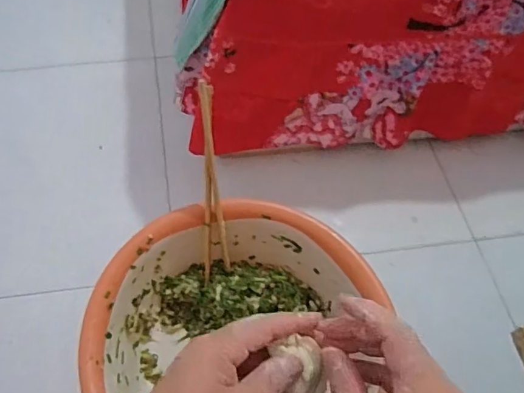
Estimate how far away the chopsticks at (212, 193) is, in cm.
50.2
